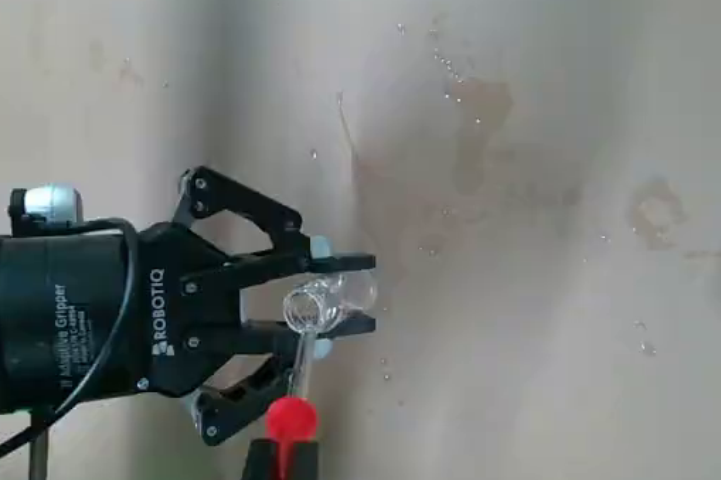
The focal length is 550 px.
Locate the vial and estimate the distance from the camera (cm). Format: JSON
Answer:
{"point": [309, 309], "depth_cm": 26}
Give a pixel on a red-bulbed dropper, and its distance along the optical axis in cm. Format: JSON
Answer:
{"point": [292, 416], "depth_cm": 17}
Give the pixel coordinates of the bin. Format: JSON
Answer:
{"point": null}
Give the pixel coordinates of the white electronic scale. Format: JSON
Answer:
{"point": null}
